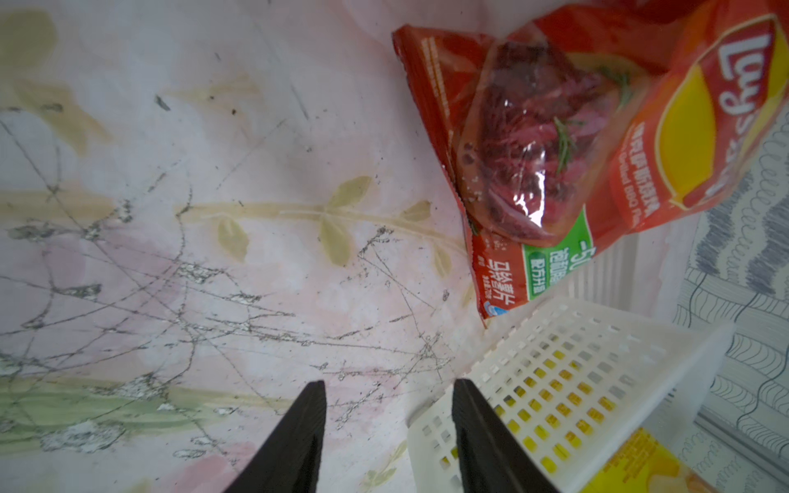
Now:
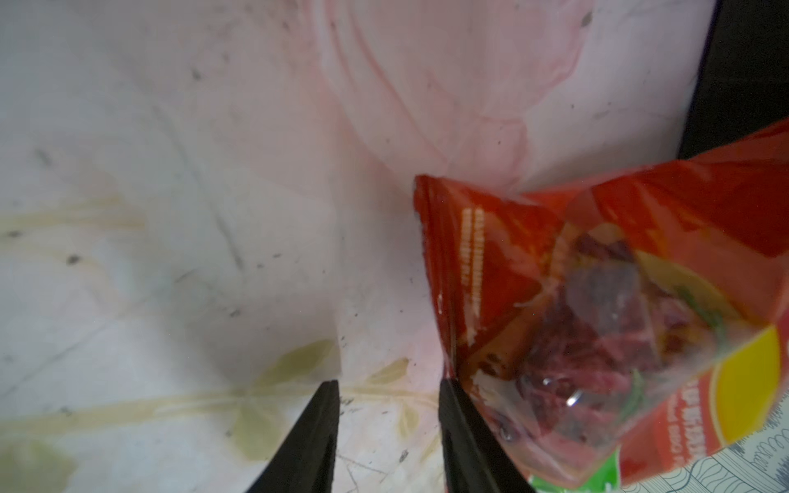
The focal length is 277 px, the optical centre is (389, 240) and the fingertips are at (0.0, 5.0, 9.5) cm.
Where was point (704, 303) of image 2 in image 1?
[616, 71]
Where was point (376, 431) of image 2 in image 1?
[417, 264]
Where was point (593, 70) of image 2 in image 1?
out of view
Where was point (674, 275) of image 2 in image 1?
[596, 60]
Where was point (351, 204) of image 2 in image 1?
[362, 72]
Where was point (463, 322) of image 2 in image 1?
[444, 127]
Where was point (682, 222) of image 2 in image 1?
[605, 22]
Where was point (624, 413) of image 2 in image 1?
[562, 159]
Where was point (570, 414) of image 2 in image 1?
[526, 172]
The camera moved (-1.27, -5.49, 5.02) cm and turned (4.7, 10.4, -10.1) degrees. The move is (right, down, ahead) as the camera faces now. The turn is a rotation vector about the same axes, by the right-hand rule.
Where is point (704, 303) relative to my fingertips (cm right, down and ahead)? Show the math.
In image 1: (616, 71)
Lens distortion: small, but non-square pixels can throw off triangulation
Depth by eye ≈ 7.8 cm
Right of the camera = (x − centre x) × depth ÷ focal length = (704 − 389) × 7.8 ÷ 277 = 8.9 cm
Down from the camera = (y − centre y) × depth ÷ focal length = (303 − 240) × 7.8 ÷ 277 = 1.8 cm
From the fingertips = (right, down, depth) − fingertips = (8.9, 1.8, 7.8) − (0.0, 5.0, 9.5) = (8.9, -3.2, -1.7) cm
Is that point where the fingertips would close? no
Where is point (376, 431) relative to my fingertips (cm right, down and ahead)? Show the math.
In image 1: (417, 264)
Lens distortion: small
Corrected for the turn = (417, 264) rotated by (-4.7, -10.4, 10.1) degrees = (360, 287)
Parallax in y = 287 − 431 = -144 px
Pixels from centre = 287 − 240 = 47 px
Depth = (focal length × move down − pixels from centre × move ahead) ÷ parallax = (277 × (-5.49) − 47 × 5.02) ÷ (-144) = (-1520.73 − 235.94) ÷ (-144) = -1756.67 ÷ (-144) = 12.2 cm
Right of the camera ≈ -0.6 cm
Down from the camera ≈ 7.9 cm
From the fingertips = (right, down, depth) − fingertips = (-0.6, 7.9, 12.2) − (0.0, 5.0, 9.5) = (-0.6, 2.9, 2.7) cm
Is that point where the fingertips would close? no
